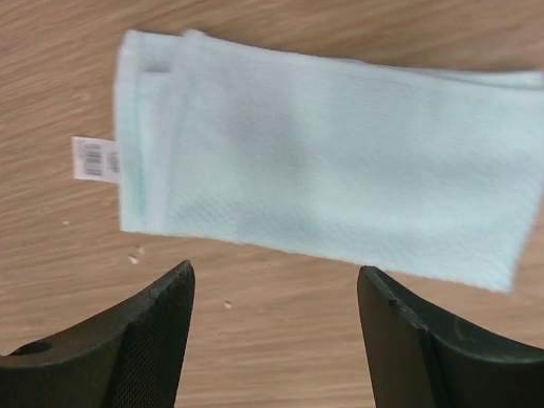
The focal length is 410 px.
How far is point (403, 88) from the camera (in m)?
0.230
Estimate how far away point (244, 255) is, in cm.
28.7
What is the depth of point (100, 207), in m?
0.300
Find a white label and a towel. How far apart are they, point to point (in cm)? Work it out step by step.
White label: pixel (93, 157), depth: about 28.9 cm
Towel: pixel (330, 186), depth: about 25.5 cm
Gap in the image plane: about 16.4 cm
Depth gap = 28.9 - 25.5 = 3.4 cm
Distance = sqrt(gap in the image plane^2 + depth gap^2) = sqrt(16.4^2 + 3.4^2) = 16.7 cm
